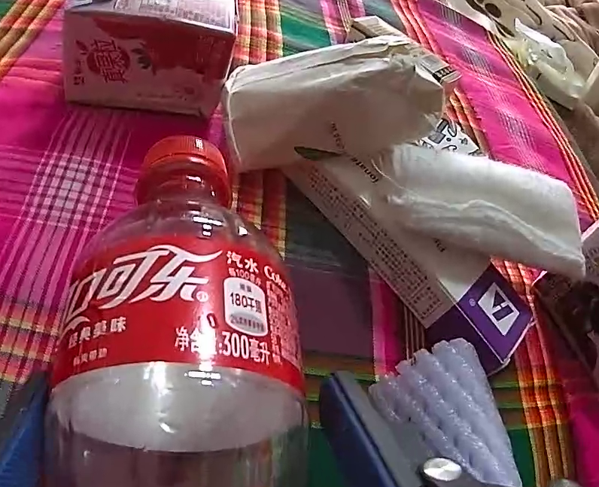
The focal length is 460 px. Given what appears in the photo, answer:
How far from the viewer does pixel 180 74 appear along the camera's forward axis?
0.181 metres

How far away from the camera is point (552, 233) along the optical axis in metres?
0.178

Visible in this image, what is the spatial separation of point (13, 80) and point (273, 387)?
0.188 metres

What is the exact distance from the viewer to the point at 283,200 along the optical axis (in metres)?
0.191

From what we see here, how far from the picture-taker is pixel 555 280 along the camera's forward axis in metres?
0.206

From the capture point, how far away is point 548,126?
0.353 meters

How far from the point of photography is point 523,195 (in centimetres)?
17.7

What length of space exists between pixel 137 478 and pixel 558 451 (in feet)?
0.590

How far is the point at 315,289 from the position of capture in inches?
6.74

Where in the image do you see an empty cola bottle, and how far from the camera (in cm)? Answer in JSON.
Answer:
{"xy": [176, 368], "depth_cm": 8.6}

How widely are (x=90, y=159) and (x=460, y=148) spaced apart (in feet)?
0.558

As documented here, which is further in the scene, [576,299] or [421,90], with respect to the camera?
[576,299]

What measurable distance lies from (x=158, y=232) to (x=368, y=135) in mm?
100

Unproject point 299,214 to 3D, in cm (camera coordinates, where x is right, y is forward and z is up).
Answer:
(0.0, 18.9, 1.2)

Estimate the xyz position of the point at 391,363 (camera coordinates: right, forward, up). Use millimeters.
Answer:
(35, 165, -43)

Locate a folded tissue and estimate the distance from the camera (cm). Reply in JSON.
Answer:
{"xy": [477, 202], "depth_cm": 16.7}

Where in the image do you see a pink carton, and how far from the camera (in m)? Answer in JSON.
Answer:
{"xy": [150, 52], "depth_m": 0.170}

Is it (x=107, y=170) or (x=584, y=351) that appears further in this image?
(x=584, y=351)

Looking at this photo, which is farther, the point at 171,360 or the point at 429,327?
the point at 429,327

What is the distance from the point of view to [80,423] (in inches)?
3.16
